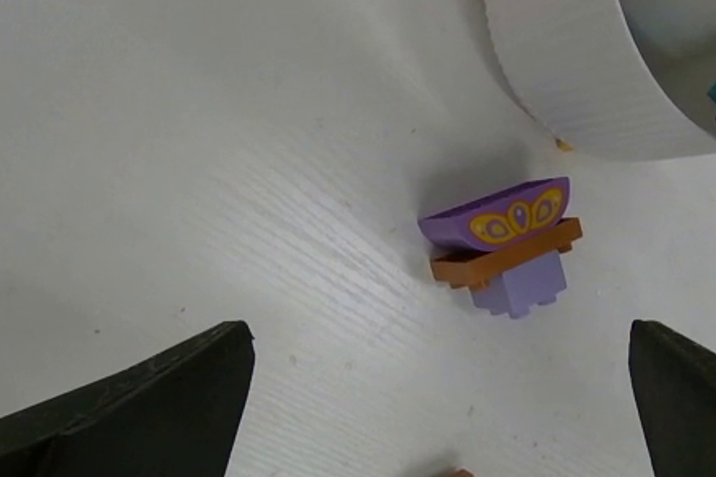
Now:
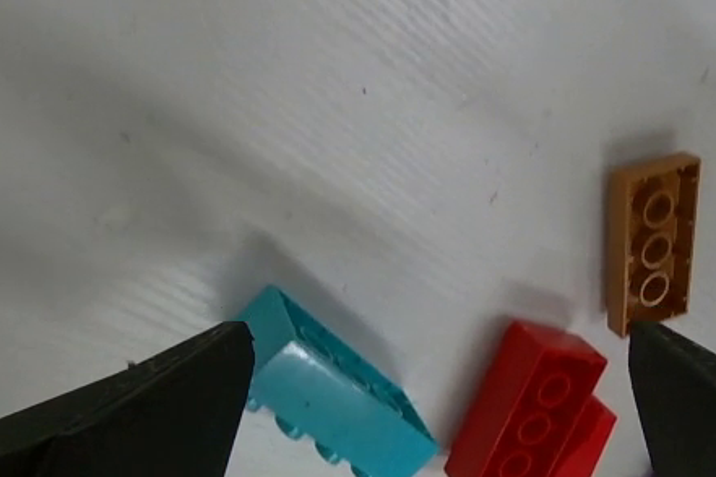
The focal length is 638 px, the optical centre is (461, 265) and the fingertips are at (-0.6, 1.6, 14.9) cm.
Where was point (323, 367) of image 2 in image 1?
out of view
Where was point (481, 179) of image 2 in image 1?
out of view
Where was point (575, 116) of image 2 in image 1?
[368, 459]
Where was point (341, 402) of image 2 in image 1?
out of view
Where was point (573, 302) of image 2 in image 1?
out of view
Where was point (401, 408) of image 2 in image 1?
out of view
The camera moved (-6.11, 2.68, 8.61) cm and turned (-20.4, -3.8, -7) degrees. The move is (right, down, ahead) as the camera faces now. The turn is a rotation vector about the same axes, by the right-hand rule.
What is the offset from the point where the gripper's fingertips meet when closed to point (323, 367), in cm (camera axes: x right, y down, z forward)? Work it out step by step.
In image 1: out of view, so can't triangulate
Estimated depth ≈ 16.3 cm
Right of the camera = (x - centre x) × depth / focal length = (323 - 461) × 16.3 / 638 = -3.5 cm
Down from the camera = (y - centre y) × depth / focal length = (367 - 265) × 16.3 / 638 = 2.6 cm
Offset = (right, down, depth) - fingertips = (-3.5, 2.6, 16.3) - (-0.6, 1.6, 14.9) = (-2.9, 1.0, 1.4) cm
If I closed now, would that point be between the fingertips? maybe
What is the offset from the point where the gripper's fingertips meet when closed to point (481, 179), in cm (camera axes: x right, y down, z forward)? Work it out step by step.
In image 1: out of view, so can't triangulate
Estimated depth ≈ 19.7 cm
Right of the camera = (x - centre x) × depth / focal length = (481 - 461) × 19.7 / 638 = 0.6 cm
Down from the camera = (y - centre y) × depth / focal length = (179 - 265) × 19.7 / 638 = -2.7 cm
Offset = (right, down, depth) - fingertips = (0.6, -2.7, 19.7) - (-0.6, 1.6, 14.9) = (1.2, -4.3, 4.8) cm
If I closed now, would that point be between the fingertips? no
